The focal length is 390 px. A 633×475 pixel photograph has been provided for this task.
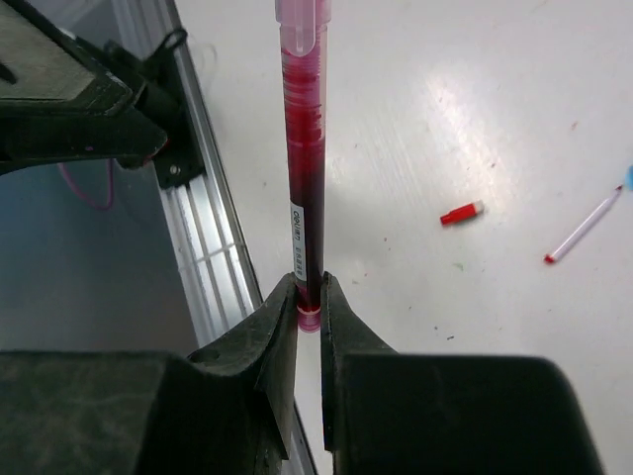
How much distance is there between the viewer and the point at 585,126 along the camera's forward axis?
0.348 metres

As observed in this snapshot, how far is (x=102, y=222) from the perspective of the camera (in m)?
0.561

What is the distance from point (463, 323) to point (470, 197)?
0.122m

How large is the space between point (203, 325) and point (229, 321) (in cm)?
4.0

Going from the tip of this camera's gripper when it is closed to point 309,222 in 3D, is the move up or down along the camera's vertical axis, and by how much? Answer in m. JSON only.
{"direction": "up", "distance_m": 0.022}

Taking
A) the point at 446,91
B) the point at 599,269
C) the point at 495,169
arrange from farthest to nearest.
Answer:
1. the point at 446,91
2. the point at 495,169
3. the point at 599,269

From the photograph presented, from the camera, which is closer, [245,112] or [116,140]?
[116,140]

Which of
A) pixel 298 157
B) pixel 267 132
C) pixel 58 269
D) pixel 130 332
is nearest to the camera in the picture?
pixel 298 157

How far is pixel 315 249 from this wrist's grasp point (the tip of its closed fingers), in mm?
33

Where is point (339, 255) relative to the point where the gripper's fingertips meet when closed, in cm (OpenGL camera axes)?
(2.2, -0.4, -27.3)

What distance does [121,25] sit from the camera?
0.587m

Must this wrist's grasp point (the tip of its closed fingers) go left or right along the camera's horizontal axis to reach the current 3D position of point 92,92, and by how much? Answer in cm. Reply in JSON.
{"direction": "left", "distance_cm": 7.8}

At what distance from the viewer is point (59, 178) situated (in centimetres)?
60.6

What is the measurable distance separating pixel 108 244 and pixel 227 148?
231 millimetres

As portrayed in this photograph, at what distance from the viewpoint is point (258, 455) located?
0.213 ft

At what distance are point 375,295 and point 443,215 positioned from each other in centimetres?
10.7

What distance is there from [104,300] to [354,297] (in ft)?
1.209

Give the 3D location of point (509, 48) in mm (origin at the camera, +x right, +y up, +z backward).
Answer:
(183, 183, -379)

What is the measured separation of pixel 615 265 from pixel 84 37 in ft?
2.549

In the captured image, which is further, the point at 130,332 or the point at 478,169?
the point at 130,332

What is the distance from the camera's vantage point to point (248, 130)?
0.484m

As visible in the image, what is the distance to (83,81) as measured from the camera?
13.8cm

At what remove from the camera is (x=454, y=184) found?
1.265 feet

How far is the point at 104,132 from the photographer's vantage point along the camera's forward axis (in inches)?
7.57

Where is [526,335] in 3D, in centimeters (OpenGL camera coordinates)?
(18.4, -9.1, -34.9)

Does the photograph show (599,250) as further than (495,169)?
No

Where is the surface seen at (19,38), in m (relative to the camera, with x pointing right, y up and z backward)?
(-0.105, 0.068, -0.133)
